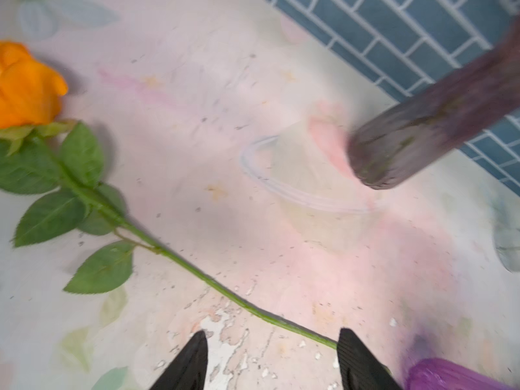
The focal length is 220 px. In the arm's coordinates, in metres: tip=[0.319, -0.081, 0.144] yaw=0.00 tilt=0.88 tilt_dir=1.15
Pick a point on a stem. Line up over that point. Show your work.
Stem: at (88, 195)
Spot straight below the gripper: (211, 305)
Offset right in the picture ≈ -0.113 m
Offset up in the picture ≈ 0.088 m
Picture right, in the arm's axes = (cos(yaw), sin(yaw)) = (cos(0.00), sin(0.00)) = (1.000, 0.000)
Picture up, in the arm's axes = (-sin(yaw), cos(yaw)) = (0.000, 1.000)
Move = offset right × picture right + offset up × picture up = -0.113 × (1.000, 0.000) + 0.088 × (0.000, 1.000) = (-0.113, 0.088) m
New position = tip + move = (0.319, -0.081) + (-0.113, 0.088) = (0.206, 0.007) m
Length of the move = √((-0.113)² + 0.088²) = 0.143 m
Lined up already (within 0.02 m)? 0.143 ≥ 0.02, so no
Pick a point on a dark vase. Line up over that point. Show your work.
Dark vase: at (387, 137)
Spot straight below the gripper: (211, 305)
Offset right in the picture ≈ 0.198 m
Offset up in the picture ≈ 0.191 m
Picture right, in the arm's axes = (cos(yaw), sin(yaw)) = (cos(0.00), sin(0.00)) = (1.000, 0.000)
Picture up, in the arm's axes = (-sin(yaw), cos(yaw)) = (0.000, 1.000)
Move = offset right × picture right + offset up × picture up = 0.198 × (1.000, 0.000) + 0.191 × (0.000, 1.000) = (0.198, 0.191) m
New position = tip + move = (0.319, -0.081) + (0.198, 0.191) = (0.517, 0.110) m
Length of the move = √(0.198² + 0.191²) = 0.275 m
Lined up already (within 0.02 m)? 0.275 ≥ 0.02, so no
